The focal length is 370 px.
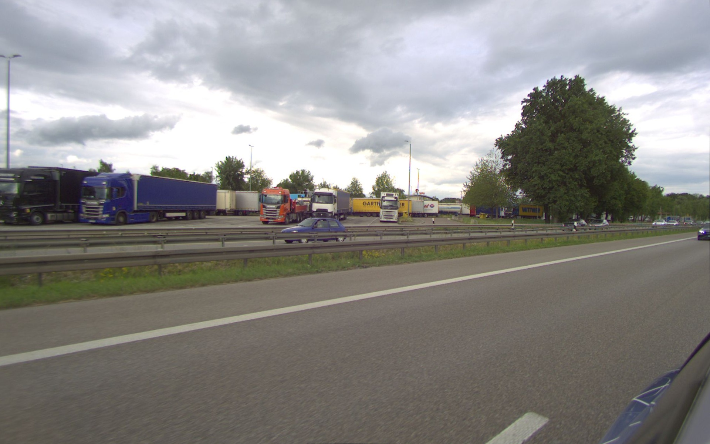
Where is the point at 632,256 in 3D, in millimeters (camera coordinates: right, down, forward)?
(11273, 1485, 14685)

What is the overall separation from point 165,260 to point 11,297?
8.08ft

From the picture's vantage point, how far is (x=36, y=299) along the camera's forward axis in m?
6.16

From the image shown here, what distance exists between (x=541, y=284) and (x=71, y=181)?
32.6 metres

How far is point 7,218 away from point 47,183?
3.13m

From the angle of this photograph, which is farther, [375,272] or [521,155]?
[521,155]

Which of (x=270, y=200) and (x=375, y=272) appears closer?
(x=375, y=272)

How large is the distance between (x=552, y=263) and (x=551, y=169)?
5139 cm

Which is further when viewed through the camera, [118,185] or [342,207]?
[342,207]

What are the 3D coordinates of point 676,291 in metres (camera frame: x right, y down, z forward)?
(6.82, 1.47, 7.66)

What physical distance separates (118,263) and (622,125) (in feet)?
210

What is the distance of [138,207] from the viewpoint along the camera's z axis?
30.2 m

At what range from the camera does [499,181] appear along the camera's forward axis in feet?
203

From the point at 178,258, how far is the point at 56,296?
2172mm

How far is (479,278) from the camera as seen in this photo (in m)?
9.09

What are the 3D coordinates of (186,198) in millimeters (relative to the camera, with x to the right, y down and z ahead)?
(-16489, -1873, 36978)

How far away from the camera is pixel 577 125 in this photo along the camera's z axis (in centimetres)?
5371

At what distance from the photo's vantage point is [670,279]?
362 inches

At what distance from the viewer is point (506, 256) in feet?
46.5

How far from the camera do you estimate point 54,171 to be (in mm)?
26875

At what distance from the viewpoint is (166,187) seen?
110 ft

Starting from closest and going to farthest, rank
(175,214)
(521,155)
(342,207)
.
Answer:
(175,214)
(342,207)
(521,155)

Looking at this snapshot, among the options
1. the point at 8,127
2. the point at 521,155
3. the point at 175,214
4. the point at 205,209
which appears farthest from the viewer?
the point at 521,155
